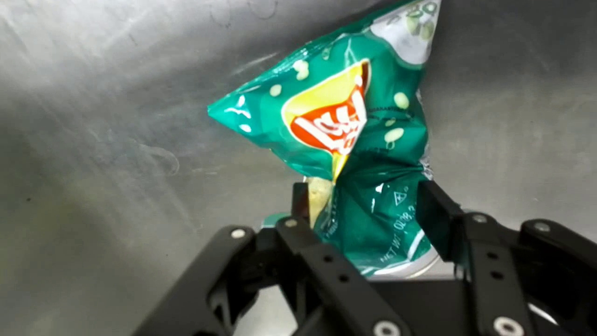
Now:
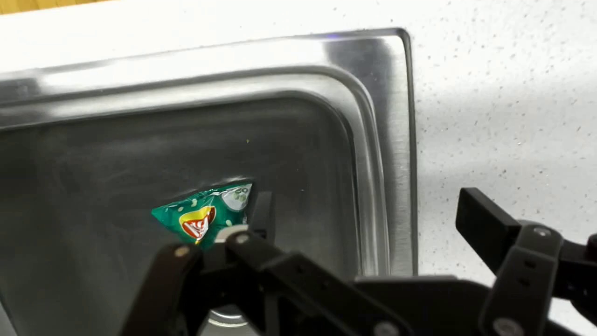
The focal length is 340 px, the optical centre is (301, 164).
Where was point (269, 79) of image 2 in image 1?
out of view
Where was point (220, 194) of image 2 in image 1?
[367, 31]
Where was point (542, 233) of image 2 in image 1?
on the gripper
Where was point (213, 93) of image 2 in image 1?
out of view
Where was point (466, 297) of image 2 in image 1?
on the gripper
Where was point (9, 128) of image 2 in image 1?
out of view
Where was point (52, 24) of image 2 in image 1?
out of view
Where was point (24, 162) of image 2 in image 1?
out of view
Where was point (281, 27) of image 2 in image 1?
out of view
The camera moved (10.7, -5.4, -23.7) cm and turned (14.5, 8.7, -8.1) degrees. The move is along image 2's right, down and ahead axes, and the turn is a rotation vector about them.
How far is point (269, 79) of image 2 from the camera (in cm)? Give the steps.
In image 1: out of view, so can't triangulate
Depth: about 26.2 cm
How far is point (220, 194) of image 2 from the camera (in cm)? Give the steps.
In image 1: (367, 31)
Lens distortion: small
With the camera's turn undone = (367, 31) rotated by (-14.5, -8.7, 8.1) degrees = (323, 131)
Disparity in x = 323 - 220 = 103 px
Pixels from centre = 323 - 301 = 22 px
Depth = (focal length * move right - pixels from centre * move ahead) / disparity = (340 * 10.7 - 22 * (-23.7)) / 103 = (3638 - (-521.4)) / 103 = 4159.4 / 103 = 40.4 cm
